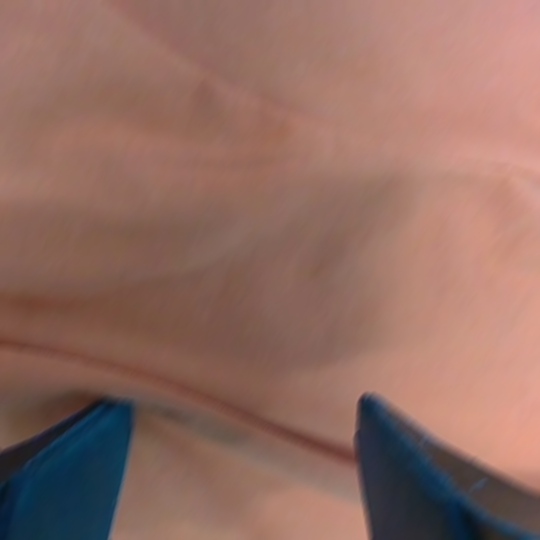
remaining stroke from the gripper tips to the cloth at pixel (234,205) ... 2.8 centimeters.
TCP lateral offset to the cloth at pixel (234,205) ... Left: 0.1 centimeters.
